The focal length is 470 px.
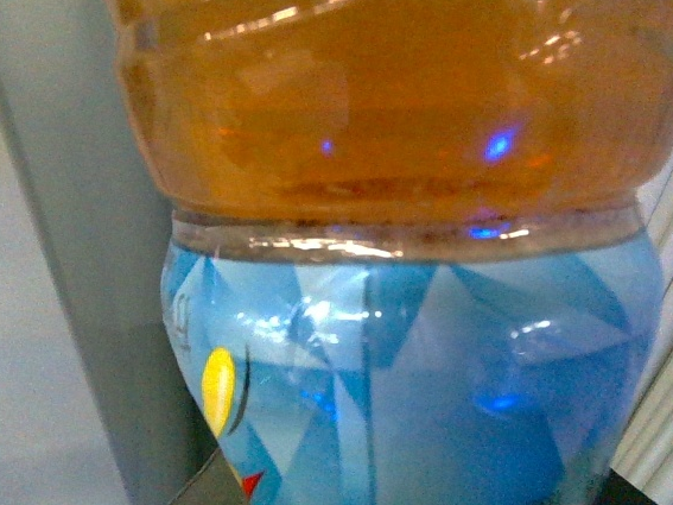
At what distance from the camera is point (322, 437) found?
0.067m

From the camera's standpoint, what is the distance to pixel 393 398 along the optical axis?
0.070 metres

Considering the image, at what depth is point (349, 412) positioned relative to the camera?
68 mm

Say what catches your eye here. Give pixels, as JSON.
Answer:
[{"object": "drink", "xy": [407, 271]}]

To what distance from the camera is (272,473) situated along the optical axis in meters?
0.069

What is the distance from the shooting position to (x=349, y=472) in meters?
0.064
